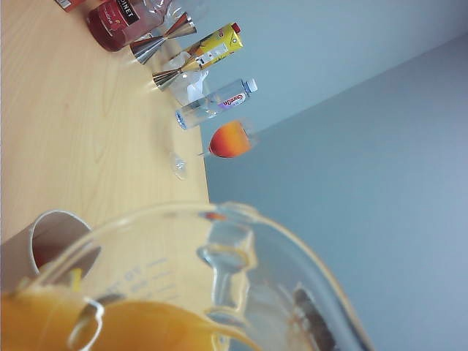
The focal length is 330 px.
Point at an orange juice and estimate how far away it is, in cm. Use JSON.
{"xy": [229, 142], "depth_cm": 73.9}
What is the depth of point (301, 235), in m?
1.91
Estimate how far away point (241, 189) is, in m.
2.34
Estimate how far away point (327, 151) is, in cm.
218.7
